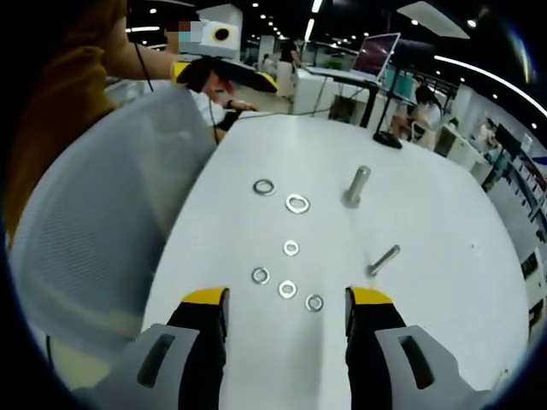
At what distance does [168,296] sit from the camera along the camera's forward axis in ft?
0.499

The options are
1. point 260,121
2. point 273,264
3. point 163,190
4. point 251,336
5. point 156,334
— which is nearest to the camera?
point 156,334

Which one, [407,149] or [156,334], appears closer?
[156,334]

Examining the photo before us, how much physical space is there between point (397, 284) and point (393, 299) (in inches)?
0.92

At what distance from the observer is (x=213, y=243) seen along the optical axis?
20.5cm

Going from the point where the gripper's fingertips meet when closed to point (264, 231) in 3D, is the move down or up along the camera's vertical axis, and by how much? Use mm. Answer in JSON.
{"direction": "up", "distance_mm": 34}

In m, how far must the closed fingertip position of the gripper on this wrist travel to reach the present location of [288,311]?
0.052

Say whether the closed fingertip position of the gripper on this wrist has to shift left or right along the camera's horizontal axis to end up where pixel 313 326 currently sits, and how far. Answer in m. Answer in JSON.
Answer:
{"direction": "right", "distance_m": 0.029}

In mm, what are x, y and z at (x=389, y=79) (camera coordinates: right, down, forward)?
(1134, -1347, 1246)

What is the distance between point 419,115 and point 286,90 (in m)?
2.801

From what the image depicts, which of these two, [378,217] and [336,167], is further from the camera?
[336,167]

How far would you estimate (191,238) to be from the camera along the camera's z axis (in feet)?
0.672

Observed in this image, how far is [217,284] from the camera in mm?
171

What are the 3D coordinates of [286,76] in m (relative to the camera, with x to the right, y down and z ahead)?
(0.152, -2.772, 3.045)

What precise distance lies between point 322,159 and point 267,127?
7.29 inches

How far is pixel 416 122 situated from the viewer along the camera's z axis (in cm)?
139.9

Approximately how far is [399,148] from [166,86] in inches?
25.08

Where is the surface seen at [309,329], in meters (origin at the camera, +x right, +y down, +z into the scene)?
(0.030, 0.118, 0.148)

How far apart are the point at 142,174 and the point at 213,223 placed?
0.428 ft

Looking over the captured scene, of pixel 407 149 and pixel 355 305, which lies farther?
pixel 407 149

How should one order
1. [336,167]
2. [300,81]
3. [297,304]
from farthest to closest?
1. [300,81]
2. [336,167]
3. [297,304]

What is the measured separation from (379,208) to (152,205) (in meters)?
0.353

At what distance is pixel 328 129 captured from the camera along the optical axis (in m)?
0.479

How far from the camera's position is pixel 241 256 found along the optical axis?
197mm

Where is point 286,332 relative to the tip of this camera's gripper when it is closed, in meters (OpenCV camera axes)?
(0.003, 0.056, 0.019)

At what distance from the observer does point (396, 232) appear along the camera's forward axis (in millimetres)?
239

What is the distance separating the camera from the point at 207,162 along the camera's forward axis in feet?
1.040
